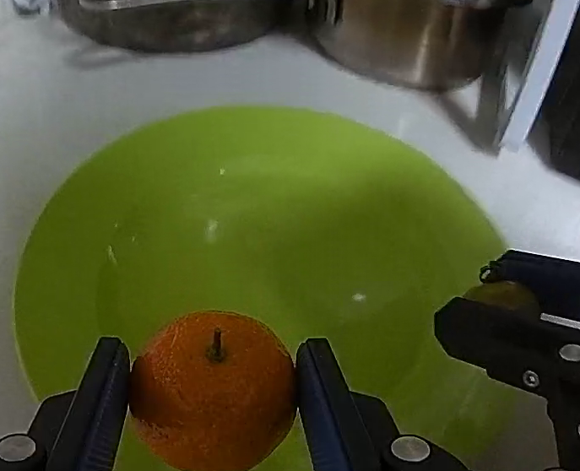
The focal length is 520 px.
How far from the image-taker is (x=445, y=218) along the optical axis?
252 mm

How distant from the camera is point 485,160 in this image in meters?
0.316

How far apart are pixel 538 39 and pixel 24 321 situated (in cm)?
28.7

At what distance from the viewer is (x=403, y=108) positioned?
342mm

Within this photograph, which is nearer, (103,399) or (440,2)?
(103,399)

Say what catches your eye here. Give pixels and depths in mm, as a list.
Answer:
- green plate (261,221): 250 mm

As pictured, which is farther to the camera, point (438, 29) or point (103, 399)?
point (438, 29)

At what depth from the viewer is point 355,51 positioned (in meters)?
0.348

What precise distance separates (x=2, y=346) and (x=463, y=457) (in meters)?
0.188

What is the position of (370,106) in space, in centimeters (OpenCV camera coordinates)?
(5.5, -8.5, 33.8)

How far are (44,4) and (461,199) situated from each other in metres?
0.371

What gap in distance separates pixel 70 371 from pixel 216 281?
7.6 cm

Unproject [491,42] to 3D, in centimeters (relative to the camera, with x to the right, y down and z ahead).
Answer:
(15.4, -14.0, 34.8)

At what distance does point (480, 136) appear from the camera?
1.098 ft

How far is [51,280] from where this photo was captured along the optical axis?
19.7 centimetres

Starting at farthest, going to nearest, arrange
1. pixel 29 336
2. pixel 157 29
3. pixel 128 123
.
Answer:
pixel 157 29
pixel 128 123
pixel 29 336

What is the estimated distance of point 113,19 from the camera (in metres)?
0.330

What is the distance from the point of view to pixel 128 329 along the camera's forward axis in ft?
0.659
